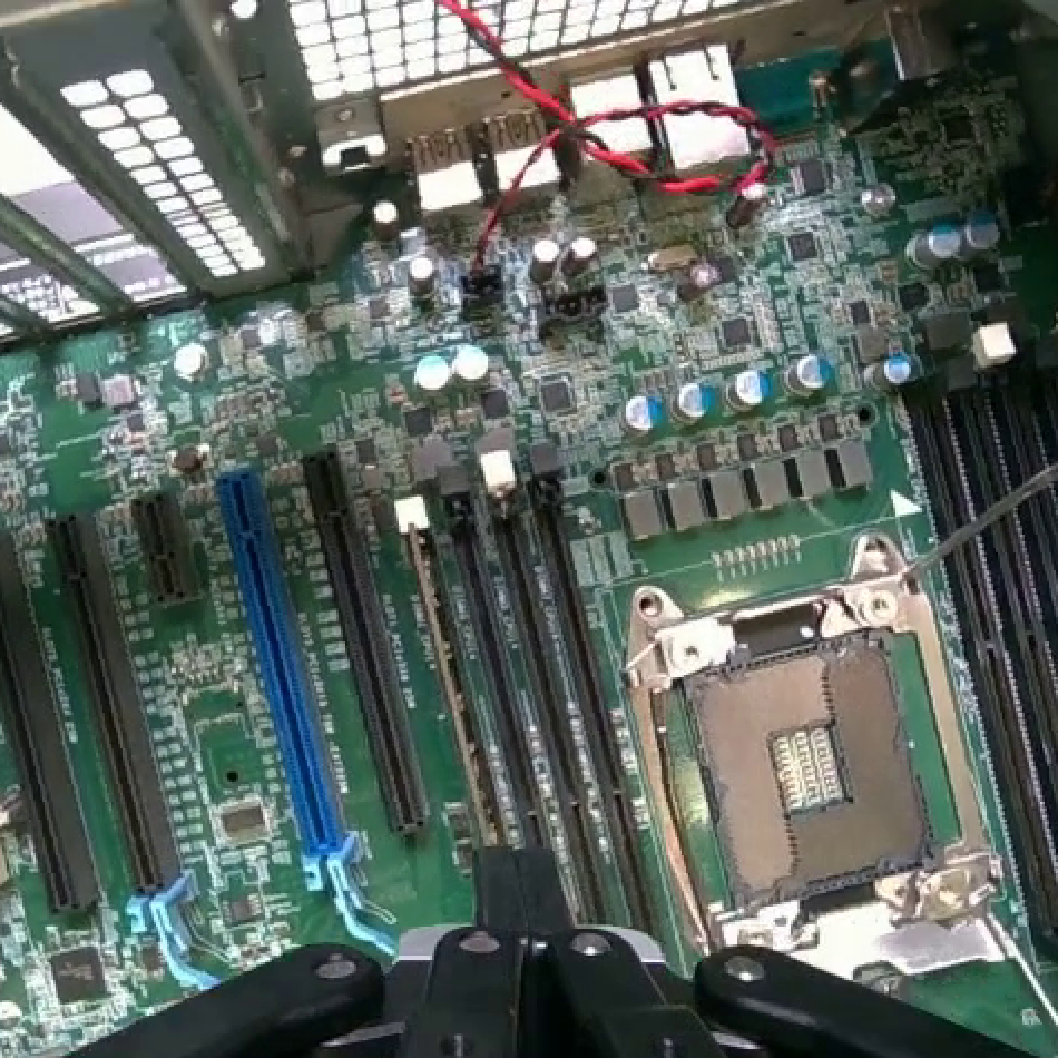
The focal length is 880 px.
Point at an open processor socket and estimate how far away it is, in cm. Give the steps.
Position in the image: (809, 769)
Edges: (655, 810), (964, 738)
Size in pixels = sqrt((964 - 655)**2 + (810 - 738)**2) = 317 px
Actual size ~ 7.7 cm
Distance = focal length * actual size / size in pixels = 880 * 7.7 / 317 = 21.4 cm
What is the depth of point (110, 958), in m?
0.210
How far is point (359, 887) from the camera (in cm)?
20.3
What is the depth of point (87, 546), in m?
0.206
